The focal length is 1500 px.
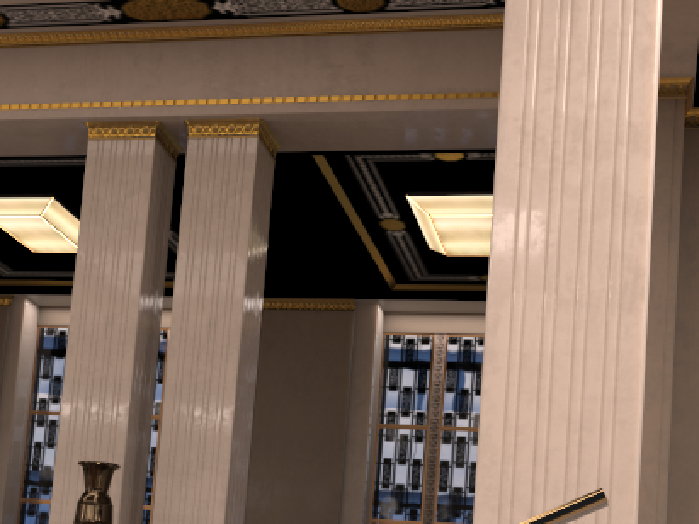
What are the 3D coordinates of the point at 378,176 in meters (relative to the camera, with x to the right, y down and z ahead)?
(0.30, -0.90, 16.43)

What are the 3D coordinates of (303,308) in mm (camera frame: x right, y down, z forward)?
(-641, 654, 21074)

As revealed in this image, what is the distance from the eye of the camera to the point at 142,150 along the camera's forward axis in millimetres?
14752

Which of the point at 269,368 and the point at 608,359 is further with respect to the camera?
the point at 269,368

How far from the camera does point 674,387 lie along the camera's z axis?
43.2 feet

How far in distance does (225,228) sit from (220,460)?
7.30 ft

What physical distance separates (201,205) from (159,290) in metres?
1.03

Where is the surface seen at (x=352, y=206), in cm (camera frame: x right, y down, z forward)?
(3, -62, 1749)

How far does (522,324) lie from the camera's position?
6958 millimetres

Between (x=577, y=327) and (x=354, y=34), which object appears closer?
(x=577, y=327)

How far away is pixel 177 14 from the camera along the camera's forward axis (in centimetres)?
1453

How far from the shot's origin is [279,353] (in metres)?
21.0

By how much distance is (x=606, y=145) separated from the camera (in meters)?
7.12

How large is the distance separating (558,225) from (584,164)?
30cm

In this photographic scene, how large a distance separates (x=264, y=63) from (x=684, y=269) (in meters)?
4.33

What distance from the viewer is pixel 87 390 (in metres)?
14.2

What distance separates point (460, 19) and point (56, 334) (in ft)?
33.6

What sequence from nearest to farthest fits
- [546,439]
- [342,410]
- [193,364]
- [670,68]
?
[546,439] → [670,68] → [193,364] → [342,410]

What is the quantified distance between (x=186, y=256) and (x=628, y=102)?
775 centimetres

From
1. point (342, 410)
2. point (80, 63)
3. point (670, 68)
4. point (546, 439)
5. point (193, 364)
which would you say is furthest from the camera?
point (342, 410)

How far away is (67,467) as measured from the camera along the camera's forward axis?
45.9ft

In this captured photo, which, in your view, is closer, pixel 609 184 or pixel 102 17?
pixel 609 184

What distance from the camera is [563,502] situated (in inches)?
264
